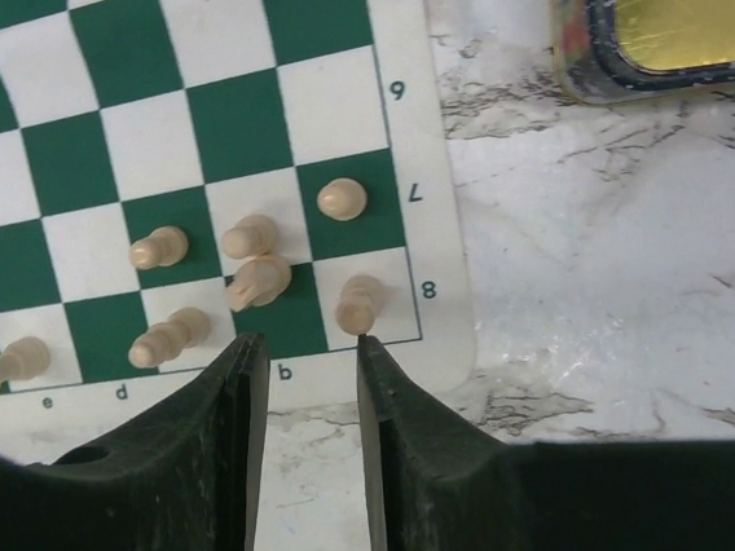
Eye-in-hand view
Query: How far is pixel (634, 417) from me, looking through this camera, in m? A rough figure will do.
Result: Close to 0.22 m.
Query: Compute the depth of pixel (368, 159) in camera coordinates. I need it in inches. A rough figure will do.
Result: Maybe 8 in.
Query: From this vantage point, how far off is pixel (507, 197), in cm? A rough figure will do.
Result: 21 cm, roughly.
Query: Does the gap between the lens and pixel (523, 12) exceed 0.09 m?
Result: Yep.
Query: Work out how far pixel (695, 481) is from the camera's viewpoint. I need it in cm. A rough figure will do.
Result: I'd estimate 3 cm.
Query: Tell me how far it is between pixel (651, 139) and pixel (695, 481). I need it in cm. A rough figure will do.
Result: 19 cm or so.
